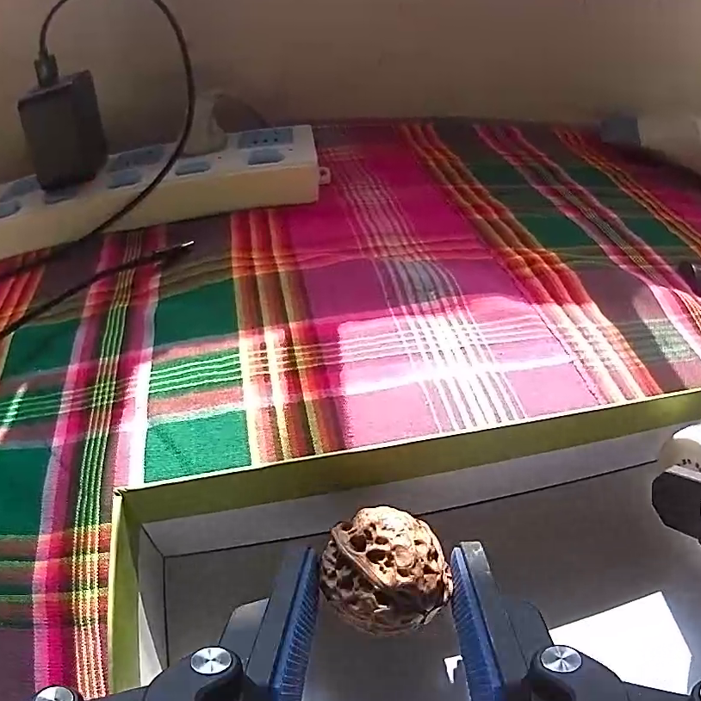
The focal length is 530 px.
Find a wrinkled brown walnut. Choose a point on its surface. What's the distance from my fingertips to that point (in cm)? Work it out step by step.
Where the fingertips would meet: pixel (381, 561), depth ≈ 13.1 cm
Wrinkled brown walnut: pixel (385, 574), depth ≈ 10.9 cm
Ahead = object depth − fingertip depth = 10.9 − 13.1 = -2.2 cm
Right of the fingertips ≈ 0.1 cm
Down from the fingertips ≈ -0.3 cm
Distance = √(ahead² + right² + down²) = √((-2.2)² + 0.1² + (-0.3)²) = 2.2 cm
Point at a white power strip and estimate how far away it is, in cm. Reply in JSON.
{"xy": [261, 166], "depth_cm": 26.1}
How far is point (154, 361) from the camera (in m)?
0.194
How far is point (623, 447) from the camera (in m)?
0.156
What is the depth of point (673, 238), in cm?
28.6
